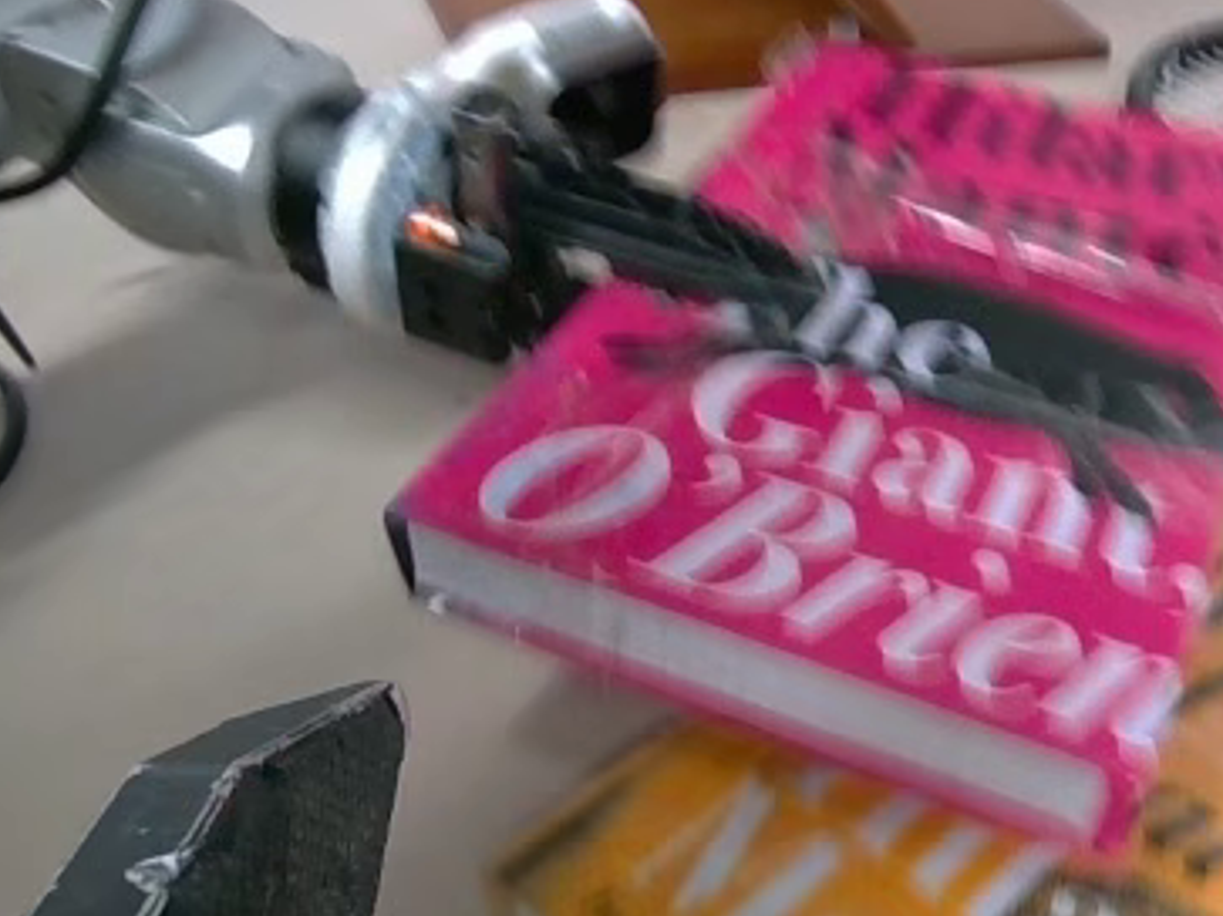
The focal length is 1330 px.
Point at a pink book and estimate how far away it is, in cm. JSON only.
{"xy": [884, 513], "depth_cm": 25.2}
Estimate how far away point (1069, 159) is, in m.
0.352
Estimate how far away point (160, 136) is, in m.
0.318
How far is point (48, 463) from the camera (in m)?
0.345
